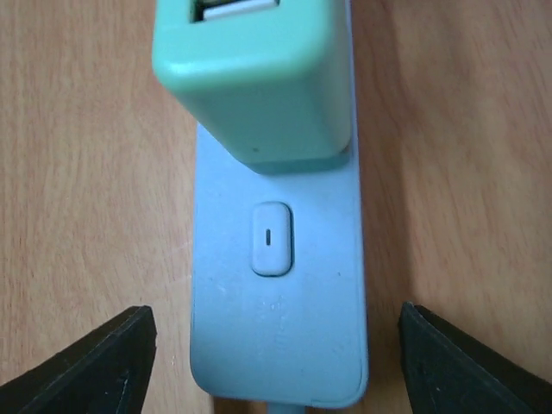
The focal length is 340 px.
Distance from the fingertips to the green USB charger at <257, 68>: 2.9 inches.
